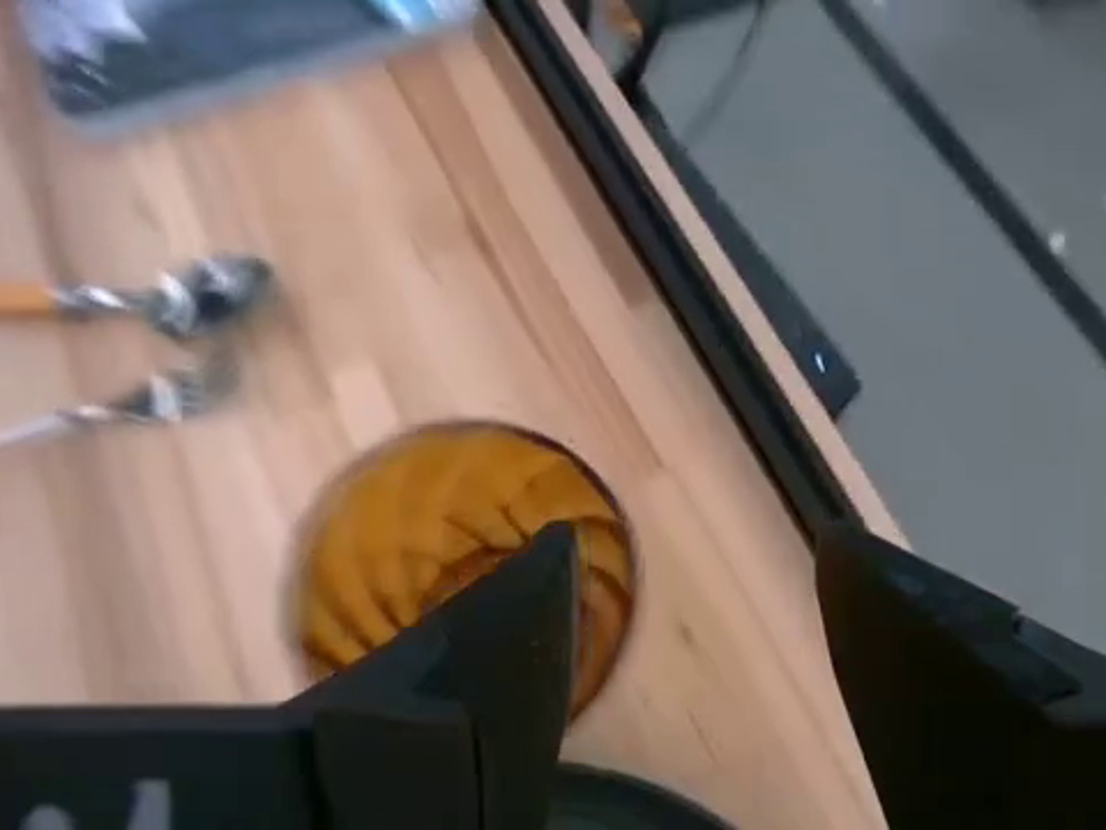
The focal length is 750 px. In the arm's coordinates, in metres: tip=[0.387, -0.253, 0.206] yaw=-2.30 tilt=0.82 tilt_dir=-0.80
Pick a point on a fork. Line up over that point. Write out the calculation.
Fork: at (178, 393)
Spot straight below the gripper: (624, 693)
Offset right in the picture ≈ -0.197 m
Offset up in the picture ≈ 0.119 m
Picture right, in the arm's axes = (cos(yaw), sin(yaw)) = (cos(-2.30), sin(-2.30)) = (-0.666, -0.746)
Picture up, in the arm's axes = (-sin(yaw), cos(yaw)) = (0.746, -0.666)
Move = offset right × picture right + offset up × picture up = -0.197 × (-0.666, -0.746) + 0.119 × (0.746, -0.666) = (0.220, 0.068) m
New position = tip + move = (0.387, -0.253) + (0.220, 0.068) = (0.607, -0.185) m
Length of the move = √(0.220² + 0.068²) = 0.230 m
Lined up before moving (within 0.02 m)? 0.230 ≥ 0.02, so no
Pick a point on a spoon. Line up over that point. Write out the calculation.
Spoon: at (210, 289)
Spot straight below the gripper: (624, 693)
Offset right in the picture ≈ -0.186 m
Offset up in the picture ≈ 0.162 m
Picture right, in the arm's axes = (cos(yaw), sin(yaw)) = (cos(-2.30), sin(-2.30)) = (-0.666, -0.746)
Picture up, in the arm's axes = (-sin(yaw), cos(yaw)) = (0.746, -0.666)
Move = offset right × picture right + offset up × picture up = -0.186 × (-0.666, -0.746) + 0.162 × (0.746, -0.666) = (0.245, 0.031) m
New position = tip + move = (0.387, -0.253) + (0.245, 0.031) = (0.632, -0.222) m
Length of the move = √(0.245² + 0.031²) = 0.247 m
Lined up before moving (within 0.02 m)? 0.247 ≥ 0.02, so no
